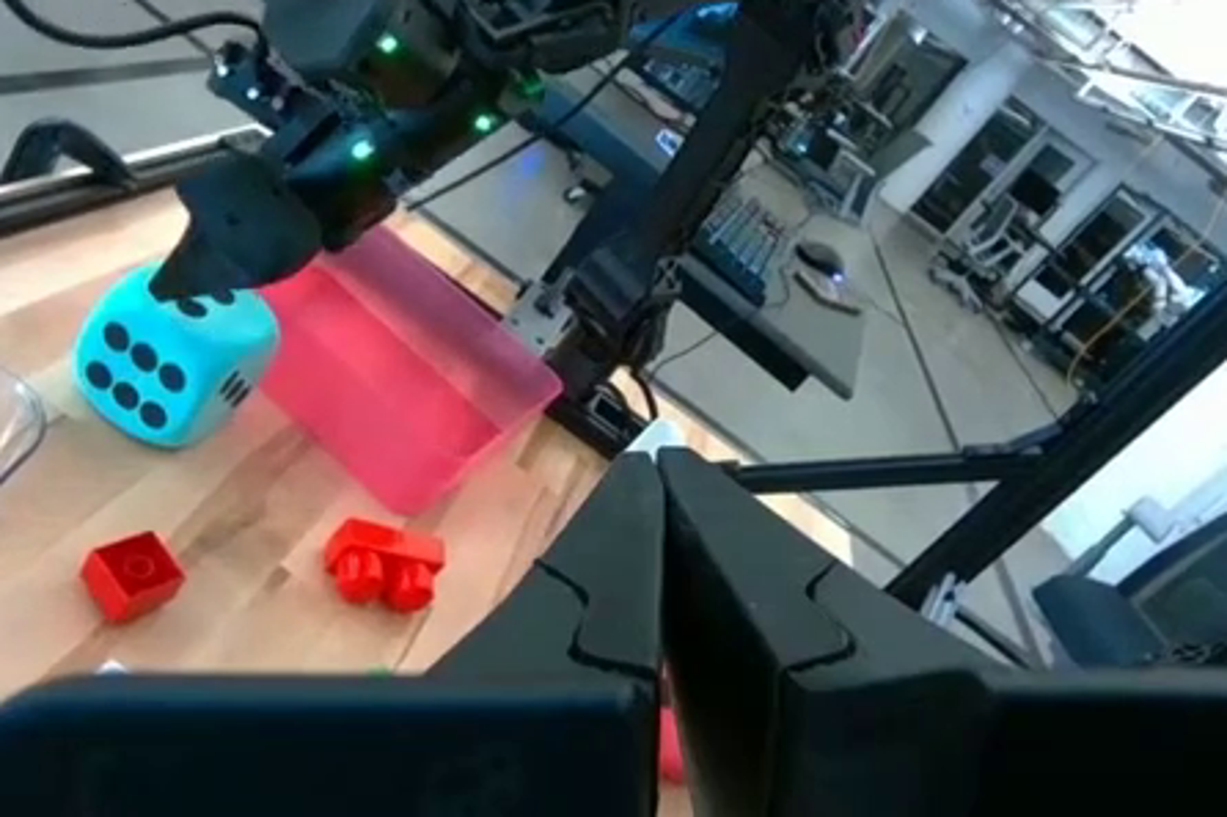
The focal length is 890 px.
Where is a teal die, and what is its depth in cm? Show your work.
Location: (171, 358)
Endpoints: (91, 313), (248, 392)
Apparent size = √((248 - 91)² + (392 - 313)²) = 176 px
Actual size ≈ 9.4 cm
Distance = focal length × actual size / apparent size = 890 × 9.4 / 176 = 47.5 cm
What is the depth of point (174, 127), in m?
2.703
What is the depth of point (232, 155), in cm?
42.9
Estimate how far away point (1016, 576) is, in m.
3.398
